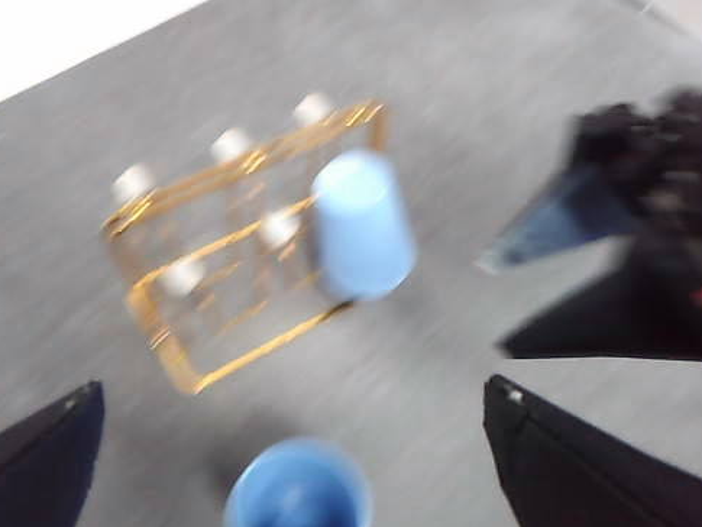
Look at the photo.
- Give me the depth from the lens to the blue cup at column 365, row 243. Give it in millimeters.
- The camera is 523 millimeters from the blue cup at column 365, row 243.
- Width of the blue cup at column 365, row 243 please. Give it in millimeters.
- roughly 77 millimeters
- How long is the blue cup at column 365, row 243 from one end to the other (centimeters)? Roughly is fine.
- Around 13 centimeters long.
